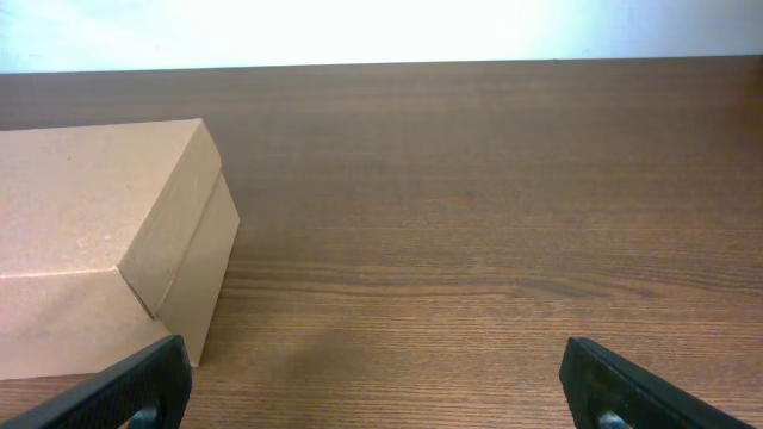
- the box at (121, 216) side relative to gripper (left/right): Left
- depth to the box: 19.5 cm
